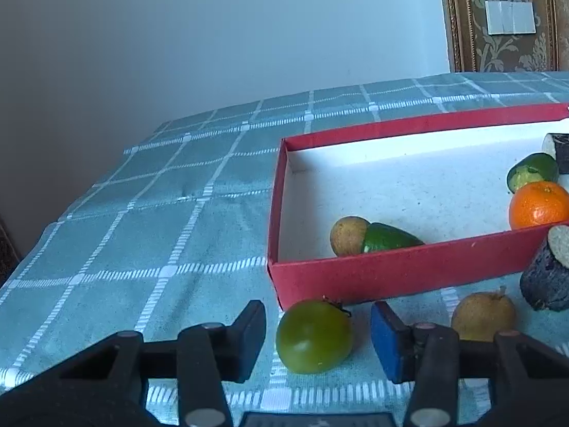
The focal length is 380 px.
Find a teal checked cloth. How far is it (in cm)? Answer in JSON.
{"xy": [124, 240], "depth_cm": 30.3}
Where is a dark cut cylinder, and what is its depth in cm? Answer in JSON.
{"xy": [560, 269], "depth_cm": 15.3}
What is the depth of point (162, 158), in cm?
48.2
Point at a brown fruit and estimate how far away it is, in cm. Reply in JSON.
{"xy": [349, 237], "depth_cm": 21.4}
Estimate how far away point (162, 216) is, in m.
0.326
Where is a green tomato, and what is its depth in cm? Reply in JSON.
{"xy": [313, 336], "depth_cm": 15.4}
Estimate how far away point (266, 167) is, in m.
0.383
